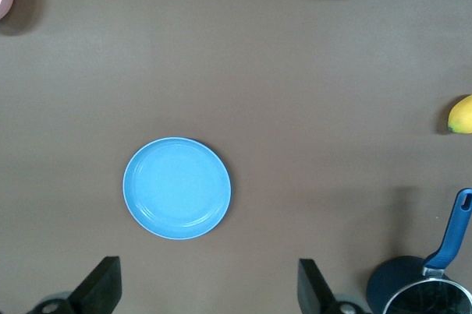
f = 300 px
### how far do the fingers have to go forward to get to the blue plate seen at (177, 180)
about 15.9 inches

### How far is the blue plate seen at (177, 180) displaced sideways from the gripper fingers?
3.5 inches left

